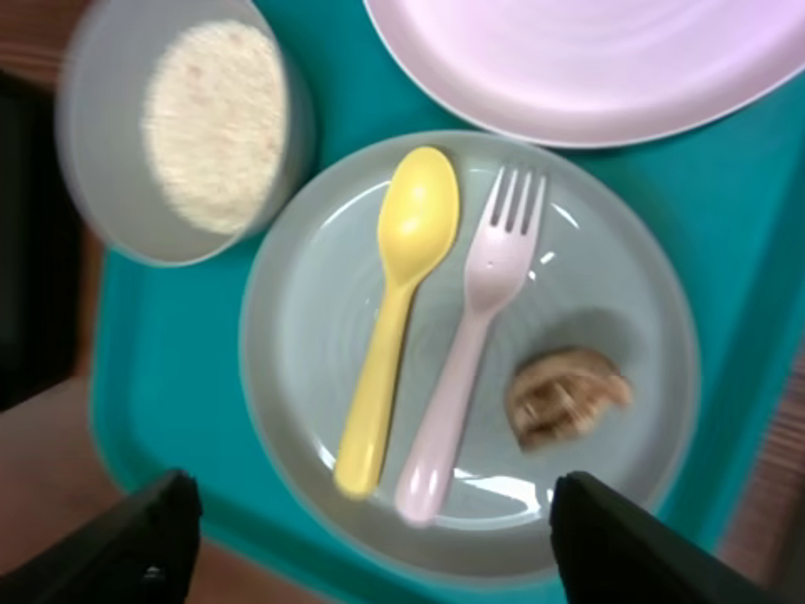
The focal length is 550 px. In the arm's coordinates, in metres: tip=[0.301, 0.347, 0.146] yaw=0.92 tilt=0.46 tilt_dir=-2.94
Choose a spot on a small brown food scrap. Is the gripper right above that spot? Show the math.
Small brown food scrap: at (567, 385)
Where the gripper would land: (497, 340)
Offset right in the image ≈ 0.029 m
Offset up in the image ≈ -0.012 m
Image right, in the arm's axes = (cos(yaw), sin(yaw)) = (cos(0.92), sin(0.92)) = (0.606, 0.796)
Image up, in the arm's axes = (-sin(yaw), cos(yaw)) = (-0.796, 0.606)
Move = offset right * image right + offset up * image up = 0.029 * (0.606, 0.796) + (-0.012) * (-0.796, 0.606) = (0.027, 0.016) m
Goal = tip + move = (0.301, 0.347) + (0.027, 0.016) = (0.328, 0.363) m
Length of the move = sqrt(0.027^2 + 0.016^2) = 0.031 m
Lined up (within 0.02 m)? 0.031 >= 0.02, so no
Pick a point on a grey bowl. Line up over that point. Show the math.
Grey bowl: at (128, 32)
Where the gripper would land: (497, 340)
Offset right in the image ≈ -0.167 m
Offset up in the image ≈ 0.135 m
Image right, in the arm's axes = (cos(yaw), sin(yaw)) = (cos(0.92), sin(0.92)) = (0.606, 0.796)
Image up, in the arm's axes = (-sin(yaw), cos(yaw)) = (-0.796, 0.606)
Move = offset right * image right + offset up * image up = -0.167 * (0.606, 0.796) + 0.135 * (-0.796, 0.606) = (-0.209, -0.051) m
Goal = tip + move = (0.301, 0.347) + (-0.209, -0.051) = (0.092, 0.296) m
Length of the move = sqrt((-0.209)^2 + (-0.051)^2) = 0.215 m
Lined up before the move (within 0.02 m)? 0.215 >= 0.02, so no
